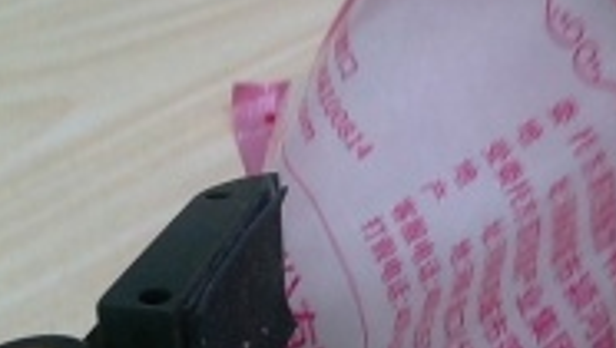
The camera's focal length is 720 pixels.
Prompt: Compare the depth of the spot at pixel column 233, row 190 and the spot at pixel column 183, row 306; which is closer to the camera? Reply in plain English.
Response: It's the spot at pixel column 183, row 306.

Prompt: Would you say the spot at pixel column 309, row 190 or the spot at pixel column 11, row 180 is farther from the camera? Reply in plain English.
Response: It's the spot at pixel column 11, row 180.

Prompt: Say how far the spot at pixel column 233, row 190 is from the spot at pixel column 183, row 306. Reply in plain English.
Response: About 29 millimeters.

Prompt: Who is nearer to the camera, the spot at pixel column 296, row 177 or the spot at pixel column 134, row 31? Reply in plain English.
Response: The closer one is the spot at pixel column 296, row 177.

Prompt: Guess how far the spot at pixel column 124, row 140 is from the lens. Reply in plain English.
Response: Roughly 195 millimeters.

